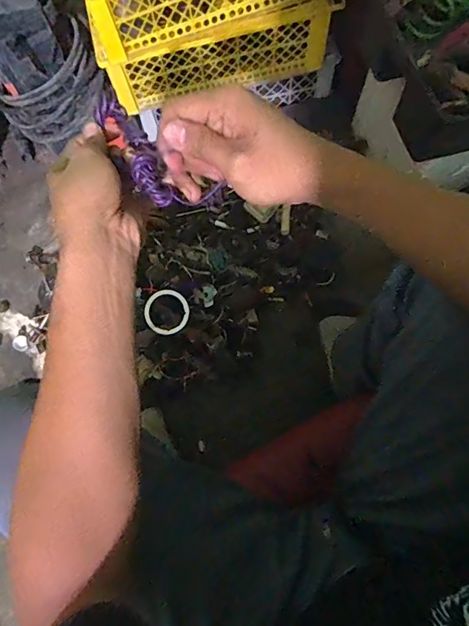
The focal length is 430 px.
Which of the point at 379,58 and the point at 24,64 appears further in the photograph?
the point at 24,64

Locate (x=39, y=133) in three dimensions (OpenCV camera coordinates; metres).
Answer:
(-0.399, -0.366, 0.880)

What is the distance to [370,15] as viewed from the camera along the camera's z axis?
0.60 meters

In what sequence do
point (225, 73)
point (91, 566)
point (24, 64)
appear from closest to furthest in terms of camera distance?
point (91, 566) < point (24, 64) < point (225, 73)

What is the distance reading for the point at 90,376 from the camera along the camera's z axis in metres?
0.29

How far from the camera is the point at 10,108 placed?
842mm

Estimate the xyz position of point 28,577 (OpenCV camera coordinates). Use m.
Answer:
(-0.130, 0.167, 0.272)

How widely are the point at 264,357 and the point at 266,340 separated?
0.03m

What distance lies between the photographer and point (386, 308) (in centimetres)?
47.0

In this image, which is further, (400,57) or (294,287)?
(294,287)

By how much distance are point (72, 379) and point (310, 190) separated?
0.21m

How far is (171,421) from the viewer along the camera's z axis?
2.629 ft

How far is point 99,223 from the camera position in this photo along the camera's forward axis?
12.06 inches

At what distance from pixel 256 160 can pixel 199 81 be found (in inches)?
25.75

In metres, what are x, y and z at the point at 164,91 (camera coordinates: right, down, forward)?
(-0.136, -0.431, 0.839)

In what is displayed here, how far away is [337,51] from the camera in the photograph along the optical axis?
0.85 meters

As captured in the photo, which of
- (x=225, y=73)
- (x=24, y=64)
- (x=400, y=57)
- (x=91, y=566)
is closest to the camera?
(x=91, y=566)

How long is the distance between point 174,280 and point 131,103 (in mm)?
352

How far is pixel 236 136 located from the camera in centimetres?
29.9

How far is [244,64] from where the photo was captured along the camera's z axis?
0.83m

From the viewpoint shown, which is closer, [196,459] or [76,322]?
[76,322]

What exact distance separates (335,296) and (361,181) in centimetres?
56.7

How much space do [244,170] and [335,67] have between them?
2.430 ft
